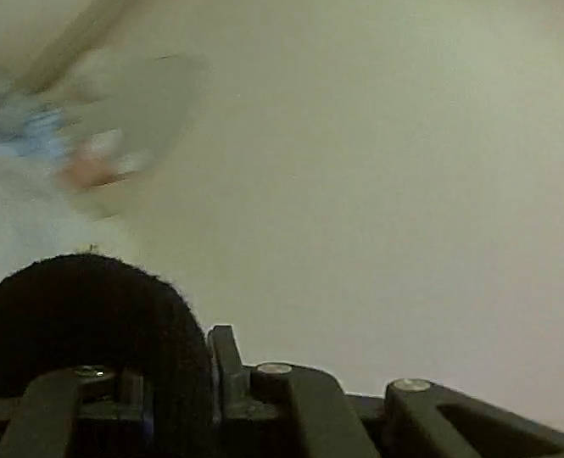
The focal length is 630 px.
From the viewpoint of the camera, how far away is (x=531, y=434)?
8.3cm

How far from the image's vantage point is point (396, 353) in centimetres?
141.0

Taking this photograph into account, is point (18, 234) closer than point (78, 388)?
No

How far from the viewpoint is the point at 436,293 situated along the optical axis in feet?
4.682

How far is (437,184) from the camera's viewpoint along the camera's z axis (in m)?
1.527

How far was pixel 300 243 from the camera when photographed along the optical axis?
1603 mm

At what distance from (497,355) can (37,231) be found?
101.6 centimetres

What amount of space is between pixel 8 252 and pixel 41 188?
26.3cm

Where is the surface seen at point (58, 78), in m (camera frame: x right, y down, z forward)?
(-0.806, -0.549, 2.160)

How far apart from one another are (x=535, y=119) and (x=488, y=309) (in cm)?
49.2

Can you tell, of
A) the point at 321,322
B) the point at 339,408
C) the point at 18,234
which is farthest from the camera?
the point at 321,322

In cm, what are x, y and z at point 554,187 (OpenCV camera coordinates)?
(65.0, -9.2, 140.7)

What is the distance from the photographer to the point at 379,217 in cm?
155.1

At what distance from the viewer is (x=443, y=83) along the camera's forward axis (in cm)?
162.2

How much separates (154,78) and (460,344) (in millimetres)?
1296

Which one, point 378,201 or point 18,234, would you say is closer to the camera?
point 18,234

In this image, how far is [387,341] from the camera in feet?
4.688

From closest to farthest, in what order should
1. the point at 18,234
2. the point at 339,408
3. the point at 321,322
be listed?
1. the point at 339,408
2. the point at 18,234
3. the point at 321,322

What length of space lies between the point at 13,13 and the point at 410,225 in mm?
1615

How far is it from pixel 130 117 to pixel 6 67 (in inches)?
24.92

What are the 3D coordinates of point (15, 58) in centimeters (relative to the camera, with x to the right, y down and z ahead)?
(-101.0, -65.4, 221.8)

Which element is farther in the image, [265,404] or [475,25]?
[475,25]

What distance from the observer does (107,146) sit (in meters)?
1.984
